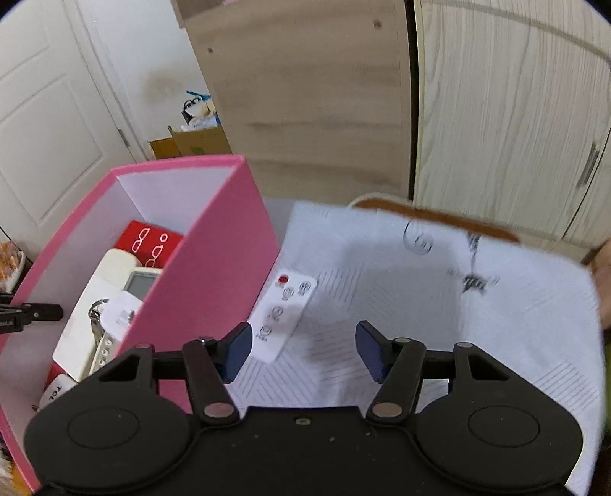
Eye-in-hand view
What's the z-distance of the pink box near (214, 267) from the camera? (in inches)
7.4
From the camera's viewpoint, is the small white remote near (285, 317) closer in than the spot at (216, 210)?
no
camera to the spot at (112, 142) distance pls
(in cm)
109.9
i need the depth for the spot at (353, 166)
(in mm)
604
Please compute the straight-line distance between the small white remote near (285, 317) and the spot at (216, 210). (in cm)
10.7
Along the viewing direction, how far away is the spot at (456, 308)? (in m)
0.211
